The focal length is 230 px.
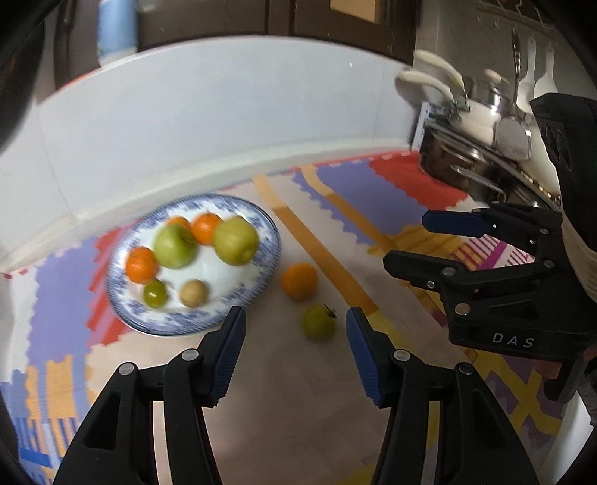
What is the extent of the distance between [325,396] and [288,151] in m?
0.35

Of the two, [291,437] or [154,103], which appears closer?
[291,437]

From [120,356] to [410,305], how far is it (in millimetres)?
300

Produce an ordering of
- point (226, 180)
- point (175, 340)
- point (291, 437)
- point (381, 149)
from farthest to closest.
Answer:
point (381, 149) > point (226, 180) > point (175, 340) > point (291, 437)

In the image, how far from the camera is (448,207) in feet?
1.19

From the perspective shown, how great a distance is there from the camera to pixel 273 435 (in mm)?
130

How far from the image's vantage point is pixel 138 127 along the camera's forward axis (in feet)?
0.72

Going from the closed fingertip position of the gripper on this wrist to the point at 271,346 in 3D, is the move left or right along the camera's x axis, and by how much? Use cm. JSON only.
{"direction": "left", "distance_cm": 2.0}

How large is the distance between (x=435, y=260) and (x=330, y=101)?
1.153 ft

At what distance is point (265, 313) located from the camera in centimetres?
20.6

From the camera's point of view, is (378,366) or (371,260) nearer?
(378,366)

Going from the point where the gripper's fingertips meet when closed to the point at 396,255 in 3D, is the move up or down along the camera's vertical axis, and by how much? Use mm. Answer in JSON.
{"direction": "up", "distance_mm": 34}

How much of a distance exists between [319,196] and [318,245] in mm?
111

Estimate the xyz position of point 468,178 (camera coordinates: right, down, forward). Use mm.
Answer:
(368, -160, 366)

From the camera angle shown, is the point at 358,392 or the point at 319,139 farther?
the point at 319,139

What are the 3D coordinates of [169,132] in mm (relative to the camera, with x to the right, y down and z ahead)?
(-175, -168, 250)

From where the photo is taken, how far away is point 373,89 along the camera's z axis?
0.34 m

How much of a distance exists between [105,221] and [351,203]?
0.39 meters

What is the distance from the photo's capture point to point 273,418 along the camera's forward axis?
0.461 ft

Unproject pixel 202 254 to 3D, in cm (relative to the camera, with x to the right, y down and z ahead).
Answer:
(-10.9, 0.1, 25.1)

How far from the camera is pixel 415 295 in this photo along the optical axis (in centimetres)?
22.4

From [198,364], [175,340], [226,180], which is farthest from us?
[226,180]

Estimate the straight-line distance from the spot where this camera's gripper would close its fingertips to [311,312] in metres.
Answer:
0.06

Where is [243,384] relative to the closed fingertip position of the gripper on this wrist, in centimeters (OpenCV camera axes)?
(-4.1, 6.9, 2.8)

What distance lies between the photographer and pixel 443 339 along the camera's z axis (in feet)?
0.61

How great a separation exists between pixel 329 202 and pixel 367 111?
0.750 ft

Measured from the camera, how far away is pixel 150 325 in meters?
0.17
